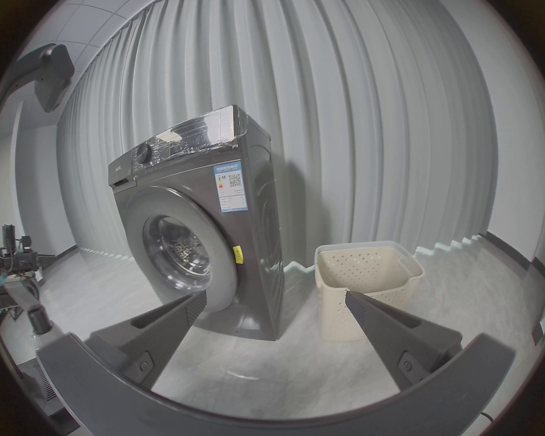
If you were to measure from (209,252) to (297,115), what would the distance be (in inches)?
30.40

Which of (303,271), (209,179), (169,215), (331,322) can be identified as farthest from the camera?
(303,271)

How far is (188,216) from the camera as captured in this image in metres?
0.378

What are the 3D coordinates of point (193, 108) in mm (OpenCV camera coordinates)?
(-472, -657, 709)

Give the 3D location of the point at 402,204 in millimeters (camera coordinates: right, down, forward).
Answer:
(823, -87, 761)

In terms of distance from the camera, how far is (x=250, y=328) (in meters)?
0.515

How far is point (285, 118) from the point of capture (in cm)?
72.3

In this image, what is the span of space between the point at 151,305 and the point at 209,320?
57.4 cm

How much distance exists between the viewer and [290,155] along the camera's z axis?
0.790 m

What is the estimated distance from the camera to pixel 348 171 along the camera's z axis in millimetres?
769

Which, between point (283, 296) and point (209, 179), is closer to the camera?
point (209, 179)

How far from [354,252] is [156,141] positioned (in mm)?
812

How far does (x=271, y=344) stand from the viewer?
20.82 inches

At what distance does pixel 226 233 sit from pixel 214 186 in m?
0.120

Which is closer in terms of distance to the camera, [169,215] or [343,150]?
[169,215]

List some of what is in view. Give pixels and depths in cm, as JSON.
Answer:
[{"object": "basket", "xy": [364, 284], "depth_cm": 63.6}]

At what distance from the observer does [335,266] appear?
2.069ft

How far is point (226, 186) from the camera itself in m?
0.326
